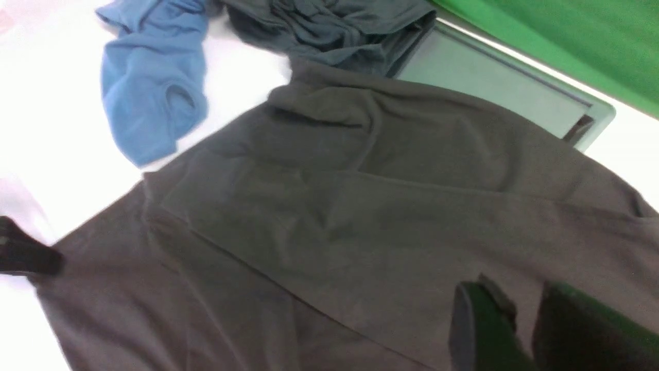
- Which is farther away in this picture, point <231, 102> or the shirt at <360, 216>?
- Point <231, 102>.
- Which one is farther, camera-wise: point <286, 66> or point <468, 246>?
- Point <286, 66>.
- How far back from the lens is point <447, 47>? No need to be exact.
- 49 centimetres.
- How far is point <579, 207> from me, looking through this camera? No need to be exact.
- 37 centimetres.
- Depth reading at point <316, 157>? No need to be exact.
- 47 centimetres.
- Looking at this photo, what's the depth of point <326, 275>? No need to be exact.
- 41 centimetres.
